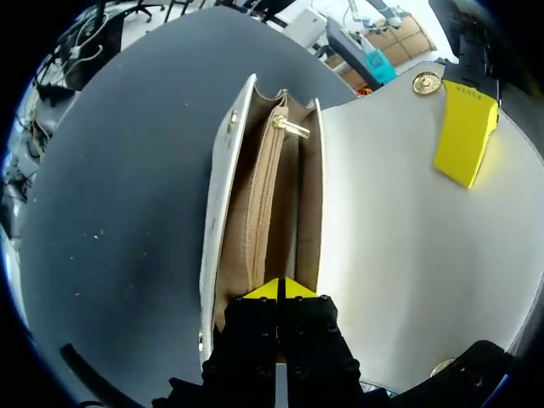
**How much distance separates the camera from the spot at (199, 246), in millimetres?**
179 millimetres.

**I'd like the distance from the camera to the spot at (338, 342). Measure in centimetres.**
5.1 centimetres.

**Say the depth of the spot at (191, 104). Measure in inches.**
7.4 inches.

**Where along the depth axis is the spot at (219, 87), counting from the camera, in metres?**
0.215 metres.

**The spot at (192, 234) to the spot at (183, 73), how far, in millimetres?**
237 millimetres.

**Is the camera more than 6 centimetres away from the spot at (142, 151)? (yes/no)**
Yes.

